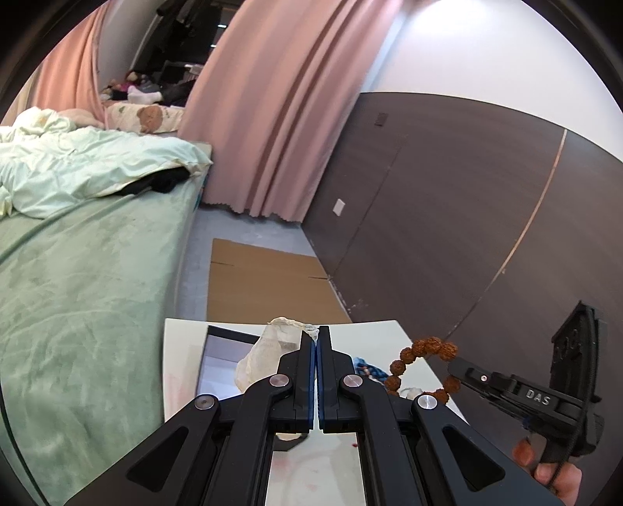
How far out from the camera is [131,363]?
0.202m

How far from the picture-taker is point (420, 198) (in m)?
0.892

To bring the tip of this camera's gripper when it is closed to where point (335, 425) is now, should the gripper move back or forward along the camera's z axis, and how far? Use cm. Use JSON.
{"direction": "back", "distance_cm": 6.5}

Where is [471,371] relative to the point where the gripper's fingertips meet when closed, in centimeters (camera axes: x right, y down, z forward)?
(13.8, 5.3, 3.2)

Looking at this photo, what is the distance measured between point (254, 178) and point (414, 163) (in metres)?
1.009

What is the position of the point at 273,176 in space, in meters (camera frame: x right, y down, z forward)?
(-0.273, -0.640, 1.523)

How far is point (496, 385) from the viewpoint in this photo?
0.131 metres

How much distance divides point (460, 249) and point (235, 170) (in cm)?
135.7

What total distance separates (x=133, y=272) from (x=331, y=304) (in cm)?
101.0

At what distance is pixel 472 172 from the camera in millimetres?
671

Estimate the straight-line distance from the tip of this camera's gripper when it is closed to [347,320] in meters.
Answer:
1.066

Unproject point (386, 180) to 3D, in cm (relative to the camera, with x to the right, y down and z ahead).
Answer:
(36.1, -44.9, 109.1)

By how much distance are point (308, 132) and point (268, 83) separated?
43.6 centimetres

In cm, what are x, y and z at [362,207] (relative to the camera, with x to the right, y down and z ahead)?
(26.3, -34.0, 123.8)

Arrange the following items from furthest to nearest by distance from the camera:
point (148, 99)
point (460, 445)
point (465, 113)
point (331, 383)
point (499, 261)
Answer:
point (148, 99) > point (465, 113) > point (499, 261) > point (331, 383) > point (460, 445)

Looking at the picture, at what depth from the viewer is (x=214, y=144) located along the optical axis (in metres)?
1.276

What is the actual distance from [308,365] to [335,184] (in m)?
1.560

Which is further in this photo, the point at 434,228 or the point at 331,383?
the point at 434,228

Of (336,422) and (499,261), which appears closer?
(336,422)

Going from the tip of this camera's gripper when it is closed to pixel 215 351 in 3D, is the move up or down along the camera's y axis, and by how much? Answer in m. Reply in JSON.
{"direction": "down", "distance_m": 0.060}

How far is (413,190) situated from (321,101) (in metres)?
0.910

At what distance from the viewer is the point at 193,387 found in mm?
221

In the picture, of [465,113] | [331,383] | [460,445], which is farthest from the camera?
[465,113]

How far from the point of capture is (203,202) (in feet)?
4.900

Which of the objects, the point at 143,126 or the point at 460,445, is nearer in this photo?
the point at 460,445

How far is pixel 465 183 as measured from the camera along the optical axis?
0.703 m

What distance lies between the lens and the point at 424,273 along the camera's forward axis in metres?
0.841
